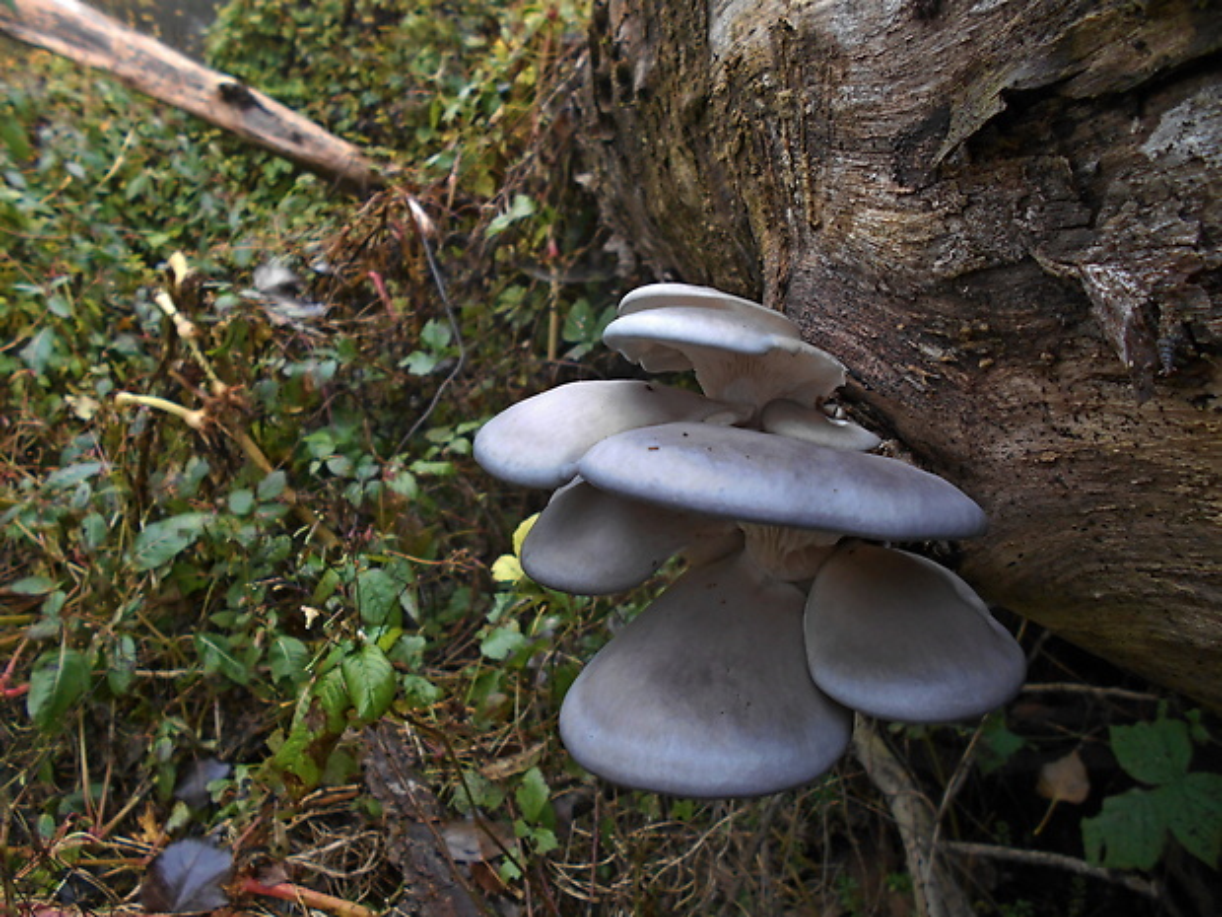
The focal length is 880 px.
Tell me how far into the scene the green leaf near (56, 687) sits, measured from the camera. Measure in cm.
32.7

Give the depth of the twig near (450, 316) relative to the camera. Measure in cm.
46.9

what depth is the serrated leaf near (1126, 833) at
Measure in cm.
33.2

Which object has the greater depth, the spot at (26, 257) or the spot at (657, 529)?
spot at (26, 257)

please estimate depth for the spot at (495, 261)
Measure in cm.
52.2

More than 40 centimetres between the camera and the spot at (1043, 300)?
no

